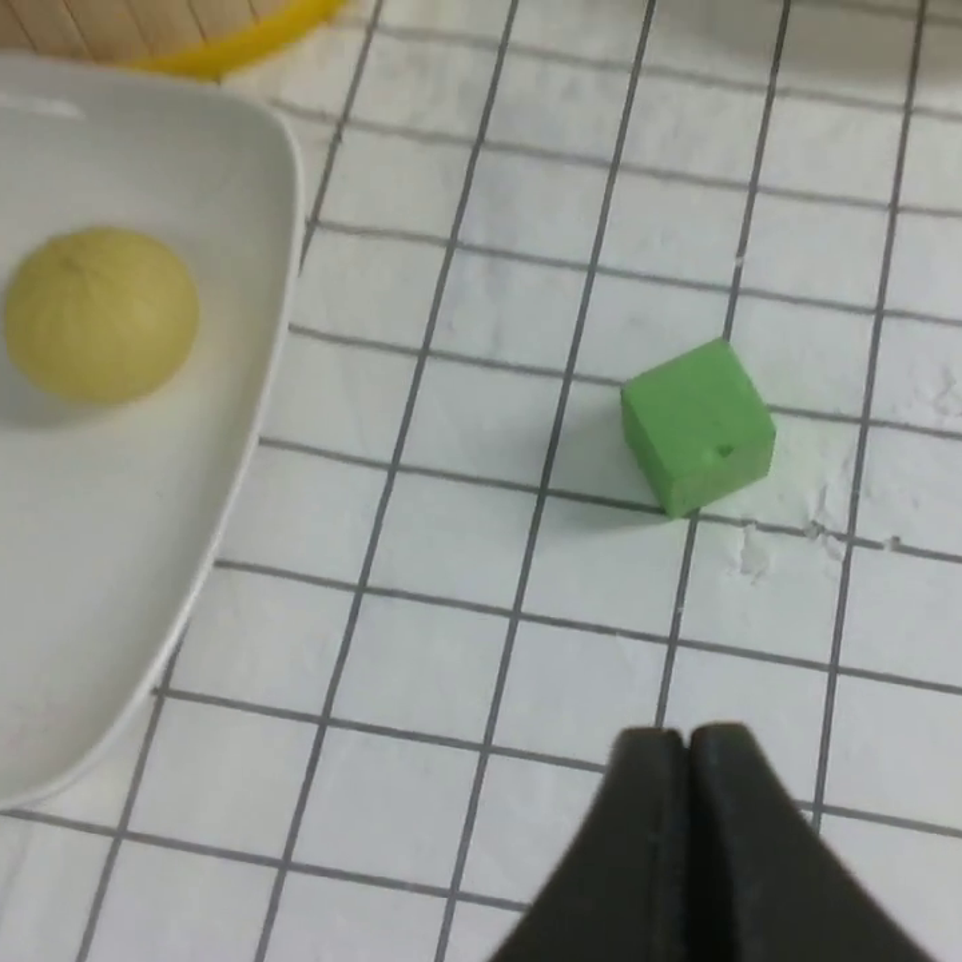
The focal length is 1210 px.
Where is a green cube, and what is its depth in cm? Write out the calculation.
Position in the image: (696, 418)
Opposite edges: (665, 363), (730, 492)
Apparent span = √((730 − 665)² + (492 − 363)²) = 144 px
Actual span ≈ 4.4 cm
Distance = focal length × actual span ÷ apparent span = 1210 × 4.4 ÷ 144 = 37.0 cm
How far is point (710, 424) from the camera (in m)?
0.345
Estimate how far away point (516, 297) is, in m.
0.401
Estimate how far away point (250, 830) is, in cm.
34.3
